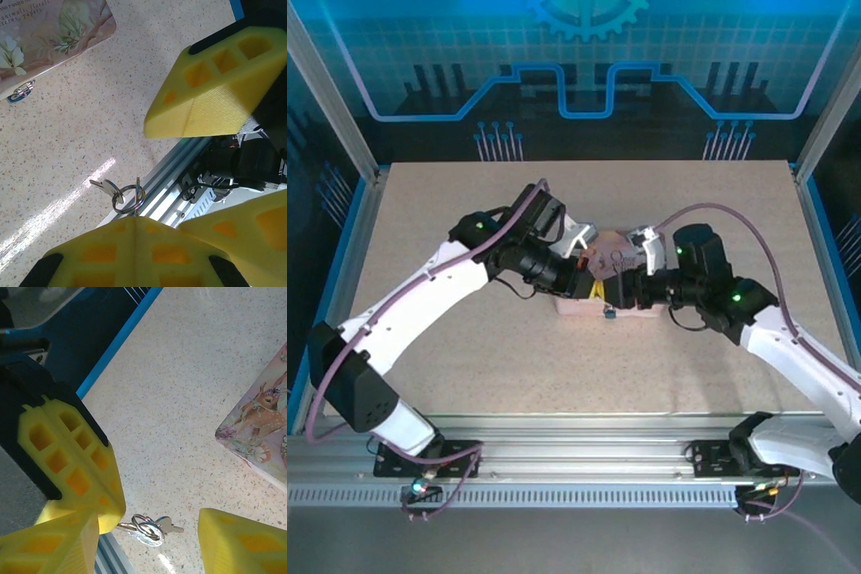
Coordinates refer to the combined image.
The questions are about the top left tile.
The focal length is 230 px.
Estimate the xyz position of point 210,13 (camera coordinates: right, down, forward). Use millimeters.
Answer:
(140, -271, 490)

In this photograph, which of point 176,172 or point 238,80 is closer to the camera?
point 238,80

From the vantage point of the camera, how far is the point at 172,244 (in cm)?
7.0

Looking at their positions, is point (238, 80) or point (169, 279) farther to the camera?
point (238, 80)

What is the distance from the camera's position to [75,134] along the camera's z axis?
31.8cm

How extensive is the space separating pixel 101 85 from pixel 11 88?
0.527 feet

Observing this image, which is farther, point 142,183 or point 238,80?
point 142,183

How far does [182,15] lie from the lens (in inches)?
17.23

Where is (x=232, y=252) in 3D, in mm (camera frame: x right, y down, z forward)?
(25, 31, 67)

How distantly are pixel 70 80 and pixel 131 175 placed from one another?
0.174 m

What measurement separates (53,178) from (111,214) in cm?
11.0

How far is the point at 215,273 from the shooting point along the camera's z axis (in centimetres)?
5.6

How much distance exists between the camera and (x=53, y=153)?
0.300 meters

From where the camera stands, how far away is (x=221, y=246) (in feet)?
0.225

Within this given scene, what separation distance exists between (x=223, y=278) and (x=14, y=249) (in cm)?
30.0

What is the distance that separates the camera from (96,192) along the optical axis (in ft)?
1.123

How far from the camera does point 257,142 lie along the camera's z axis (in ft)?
1.310

